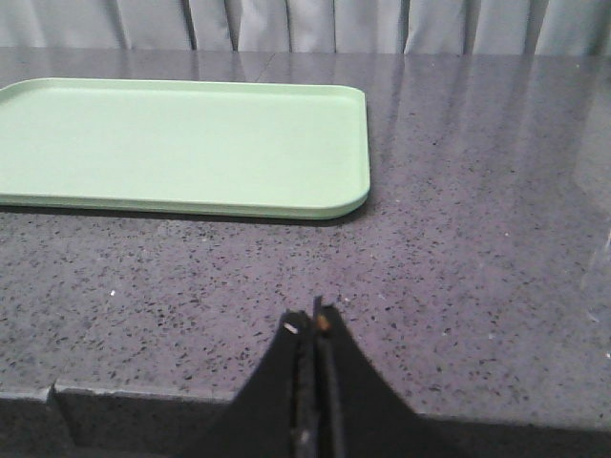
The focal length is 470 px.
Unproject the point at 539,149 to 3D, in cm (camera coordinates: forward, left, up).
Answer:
(38.8, -19.4, 5.6)

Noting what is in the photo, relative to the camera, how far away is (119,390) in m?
0.184

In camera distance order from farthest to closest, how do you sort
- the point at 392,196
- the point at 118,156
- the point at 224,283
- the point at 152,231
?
the point at 118,156
the point at 392,196
the point at 152,231
the point at 224,283

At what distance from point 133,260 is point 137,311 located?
44 mm

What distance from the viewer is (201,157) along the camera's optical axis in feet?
1.217

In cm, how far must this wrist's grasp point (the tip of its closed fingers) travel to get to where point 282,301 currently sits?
11.3

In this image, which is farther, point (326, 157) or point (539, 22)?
point (539, 22)

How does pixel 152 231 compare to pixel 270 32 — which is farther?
pixel 270 32

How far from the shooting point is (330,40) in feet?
2.352

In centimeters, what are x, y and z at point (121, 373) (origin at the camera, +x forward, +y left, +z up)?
(19.2, 7.3, -6.3)

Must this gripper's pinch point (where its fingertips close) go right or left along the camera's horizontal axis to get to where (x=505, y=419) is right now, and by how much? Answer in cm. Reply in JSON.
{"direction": "right", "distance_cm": 7.1}

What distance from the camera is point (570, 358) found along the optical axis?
0.648ft

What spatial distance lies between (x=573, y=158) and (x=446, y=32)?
0.388 meters

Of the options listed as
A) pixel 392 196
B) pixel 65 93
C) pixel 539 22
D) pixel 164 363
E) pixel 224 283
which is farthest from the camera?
pixel 539 22

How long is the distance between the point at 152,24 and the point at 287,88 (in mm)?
343

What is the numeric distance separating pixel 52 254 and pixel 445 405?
218mm

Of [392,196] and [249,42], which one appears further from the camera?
[249,42]

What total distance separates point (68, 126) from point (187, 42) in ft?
1.199

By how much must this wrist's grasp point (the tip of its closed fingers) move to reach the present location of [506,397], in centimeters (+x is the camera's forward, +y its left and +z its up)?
(6.5, -7.5, -3.7)

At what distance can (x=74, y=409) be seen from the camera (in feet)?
0.616

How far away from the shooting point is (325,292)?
234 mm

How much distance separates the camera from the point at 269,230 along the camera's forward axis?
0.284 m

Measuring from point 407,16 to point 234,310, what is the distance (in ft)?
2.001

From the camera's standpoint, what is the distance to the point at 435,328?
21.2 centimetres

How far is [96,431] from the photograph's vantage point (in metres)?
0.192

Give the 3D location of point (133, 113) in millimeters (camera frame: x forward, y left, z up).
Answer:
(458, 164, 102)

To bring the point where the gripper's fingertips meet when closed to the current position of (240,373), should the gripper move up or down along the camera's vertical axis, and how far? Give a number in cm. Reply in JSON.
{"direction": "down", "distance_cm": 3.1}
